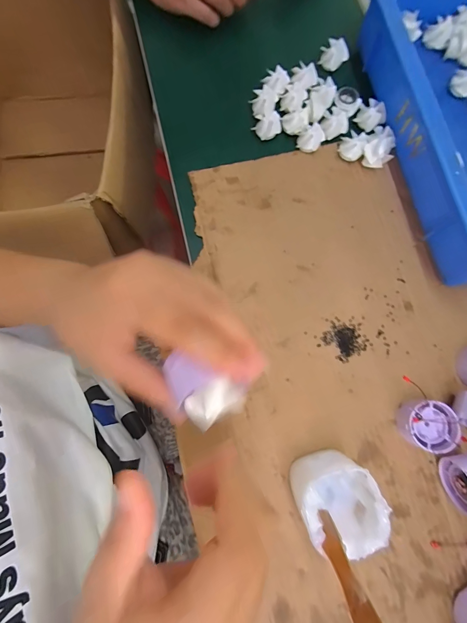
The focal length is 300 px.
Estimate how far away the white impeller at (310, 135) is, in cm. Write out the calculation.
Endpoints: (297, 147), (320, 124)
True span ≈ 3.9 cm
Span in the image = √((320 - 297)² + (147 - 124)²) = 33 px
Distance from the camera = focal length × true span / span in the image = 300 × 3.9 / 33 = 35.5 cm
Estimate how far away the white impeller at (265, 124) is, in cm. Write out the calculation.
Endpoints: (271, 112), (271, 139)
True span ≈ 3.2 cm
Span in the image = 139 - 112 = 27 px
Distance from the camera = focal length × true span / span in the image = 300 × 3.2 / 27 = 35.6 cm
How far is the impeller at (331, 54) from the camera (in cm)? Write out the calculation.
Endpoints: (332, 38), (332, 72)
True span ≈ 4.3 cm
Span in the image = 72 - 38 = 34 px
Distance from the camera = focal length × true span / span in the image = 300 × 4.3 / 34 = 37.9 cm
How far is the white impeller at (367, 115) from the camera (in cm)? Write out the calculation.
Endpoints: (357, 126), (383, 104)
True span ≈ 4.1 cm
Span in the image = √((383 - 357)² + (126 - 104)²) = 34 px
Distance from the camera = focal length × true span / span in the image = 300 × 4.1 / 34 = 36.2 cm
